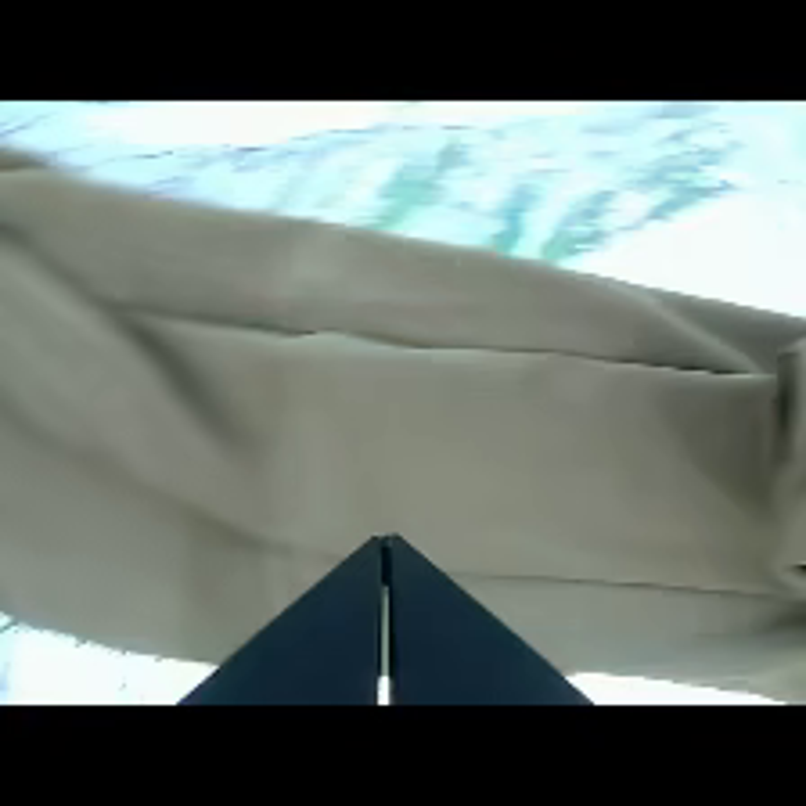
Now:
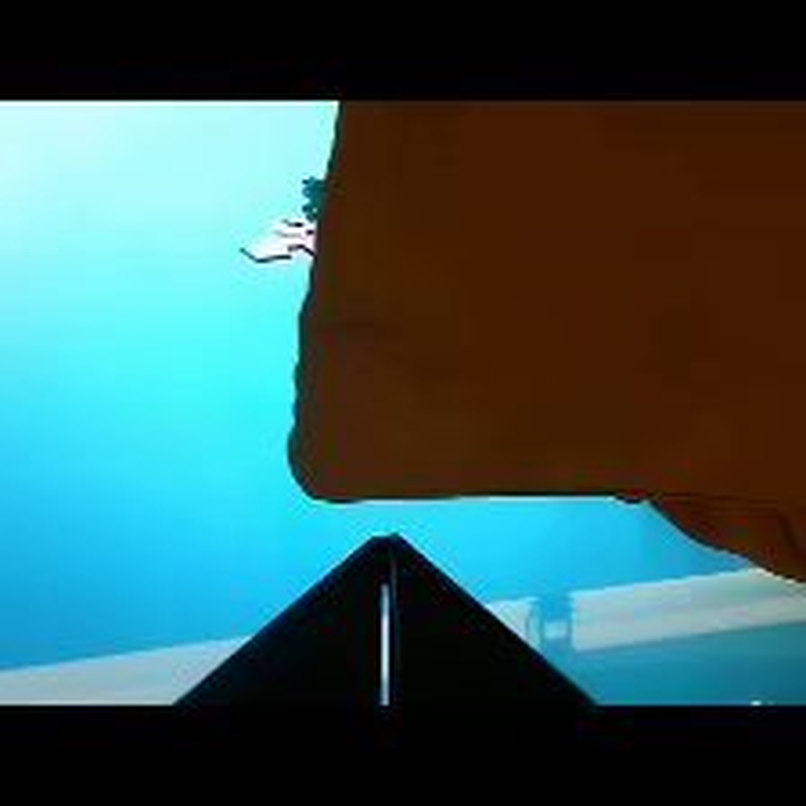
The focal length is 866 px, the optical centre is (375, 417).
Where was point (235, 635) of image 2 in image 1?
out of view
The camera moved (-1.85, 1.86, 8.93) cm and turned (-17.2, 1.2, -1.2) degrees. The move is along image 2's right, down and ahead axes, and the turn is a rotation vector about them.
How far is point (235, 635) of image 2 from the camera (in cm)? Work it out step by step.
In image 1: out of view, so can't triangulate
Estimated depth: about 37.3 cm
